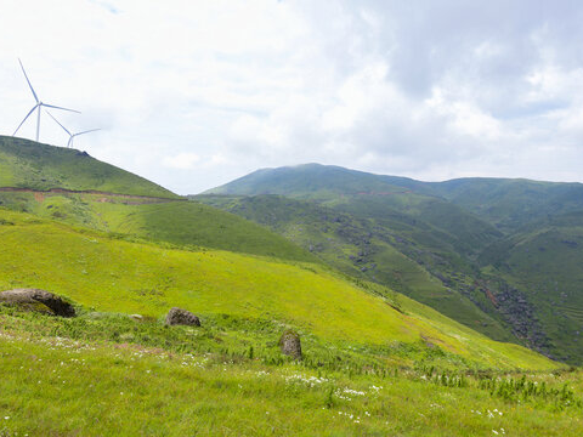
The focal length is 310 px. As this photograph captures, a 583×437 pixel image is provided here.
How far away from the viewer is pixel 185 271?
53.8m

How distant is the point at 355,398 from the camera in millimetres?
13296

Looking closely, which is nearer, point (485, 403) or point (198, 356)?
point (485, 403)

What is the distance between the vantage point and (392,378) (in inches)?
735

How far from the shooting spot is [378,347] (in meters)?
40.5

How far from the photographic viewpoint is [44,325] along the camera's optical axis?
20.3 meters

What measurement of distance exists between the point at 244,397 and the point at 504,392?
13.7 metres

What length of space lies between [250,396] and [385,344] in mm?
35227

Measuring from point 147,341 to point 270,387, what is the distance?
12.4 meters

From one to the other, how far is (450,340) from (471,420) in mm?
52905

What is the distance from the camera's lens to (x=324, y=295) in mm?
58539

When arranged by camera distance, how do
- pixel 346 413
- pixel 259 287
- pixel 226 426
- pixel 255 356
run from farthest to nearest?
pixel 259 287
pixel 255 356
pixel 346 413
pixel 226 426

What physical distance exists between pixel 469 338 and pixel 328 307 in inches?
2011

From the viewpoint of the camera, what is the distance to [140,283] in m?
45.9

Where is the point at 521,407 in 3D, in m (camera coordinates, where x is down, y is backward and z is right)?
(8.87, -14.69, 10.74)

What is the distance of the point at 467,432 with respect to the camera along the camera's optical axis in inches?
446

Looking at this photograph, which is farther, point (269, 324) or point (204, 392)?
point (269, 324)

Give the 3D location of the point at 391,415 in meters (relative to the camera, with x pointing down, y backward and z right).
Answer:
(7.57, -11.90, 3.81)

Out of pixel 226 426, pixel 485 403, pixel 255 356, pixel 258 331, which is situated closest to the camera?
pixel 226 426

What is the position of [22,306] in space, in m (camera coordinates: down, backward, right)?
(7.00, -23.97, -21.21)

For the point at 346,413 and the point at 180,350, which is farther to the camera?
the point at 180,350

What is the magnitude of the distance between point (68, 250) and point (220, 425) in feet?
177

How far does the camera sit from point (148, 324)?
27634 mm
